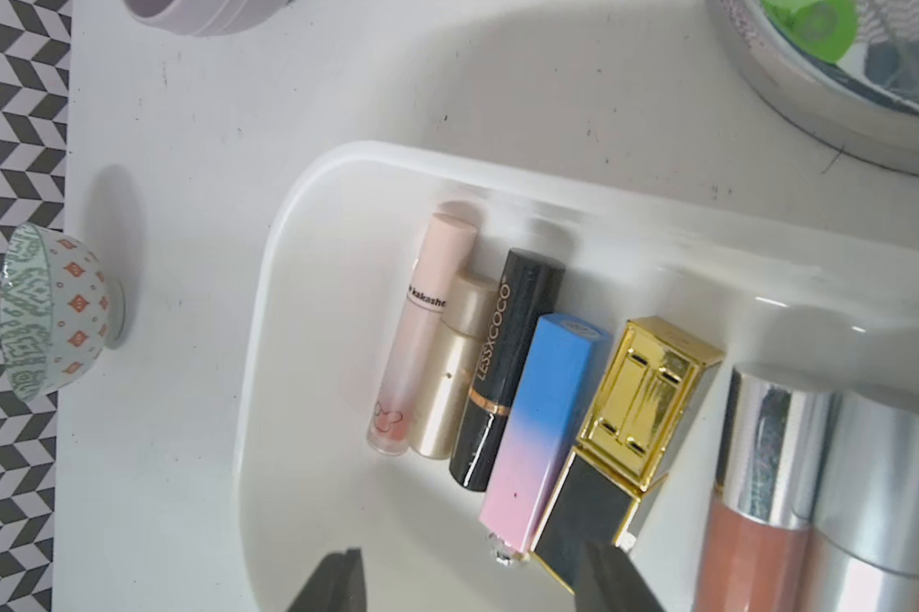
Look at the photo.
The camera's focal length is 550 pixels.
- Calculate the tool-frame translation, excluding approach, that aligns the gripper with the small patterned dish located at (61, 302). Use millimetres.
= 252 left, then 100 down
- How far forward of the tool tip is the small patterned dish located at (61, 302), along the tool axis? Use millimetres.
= 246
